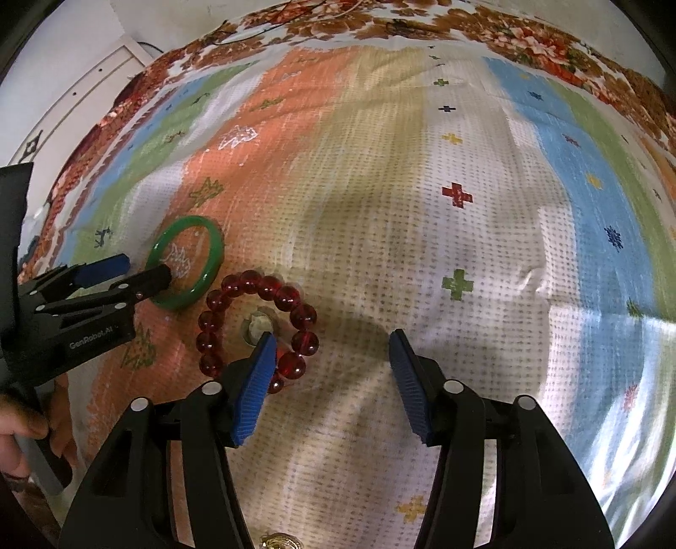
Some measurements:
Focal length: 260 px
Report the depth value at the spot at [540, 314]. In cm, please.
About 10.2 cm.
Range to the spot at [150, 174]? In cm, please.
About 22.2 cm.
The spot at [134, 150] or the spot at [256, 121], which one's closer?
The spot at [256, 121].
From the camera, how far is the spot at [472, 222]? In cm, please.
About 13.0 cm.
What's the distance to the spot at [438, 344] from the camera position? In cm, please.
About 10.9 cm.
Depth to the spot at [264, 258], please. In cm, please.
About 14.7 cm.
